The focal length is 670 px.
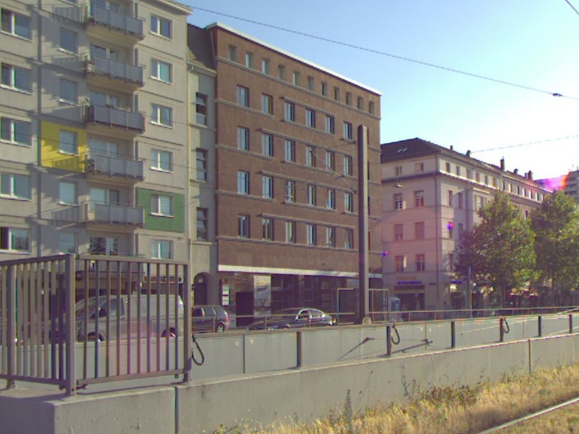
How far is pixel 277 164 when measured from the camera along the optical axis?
52983 millimetres

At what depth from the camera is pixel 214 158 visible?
4796cm

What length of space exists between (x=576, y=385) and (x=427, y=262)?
2461 inches

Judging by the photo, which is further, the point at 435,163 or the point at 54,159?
the point at 435,163

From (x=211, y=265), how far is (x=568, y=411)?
39431 mm

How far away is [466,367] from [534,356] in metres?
2.90

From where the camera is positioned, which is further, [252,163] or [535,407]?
[252,163]

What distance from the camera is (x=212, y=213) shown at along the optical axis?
1872 inches

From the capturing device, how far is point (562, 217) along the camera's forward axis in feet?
253

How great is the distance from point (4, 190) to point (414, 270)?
4766 cm

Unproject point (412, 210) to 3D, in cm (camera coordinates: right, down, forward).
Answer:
(1370, -63, 7449)

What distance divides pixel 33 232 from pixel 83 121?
7.08 meters

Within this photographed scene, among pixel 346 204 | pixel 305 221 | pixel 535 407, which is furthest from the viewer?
pixel 346 204

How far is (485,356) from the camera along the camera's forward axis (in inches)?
456

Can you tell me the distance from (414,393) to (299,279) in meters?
44.1

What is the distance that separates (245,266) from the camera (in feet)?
161

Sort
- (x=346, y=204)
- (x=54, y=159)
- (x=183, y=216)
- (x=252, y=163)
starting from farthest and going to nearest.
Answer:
(x=346, y=204)
(x=252, y=163)
(x=183, y=216)
(x=54, y=159)

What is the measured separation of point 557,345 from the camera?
1445 centimetres

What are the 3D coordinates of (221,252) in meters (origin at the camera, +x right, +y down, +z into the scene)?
(-4.76, 2.45, 47.53)

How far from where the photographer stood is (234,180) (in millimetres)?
49147

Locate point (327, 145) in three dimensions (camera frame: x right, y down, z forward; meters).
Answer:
(3.33, -5.75, 57.92)

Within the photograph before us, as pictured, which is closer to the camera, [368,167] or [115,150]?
[115,150]

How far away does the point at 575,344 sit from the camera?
15437 mm
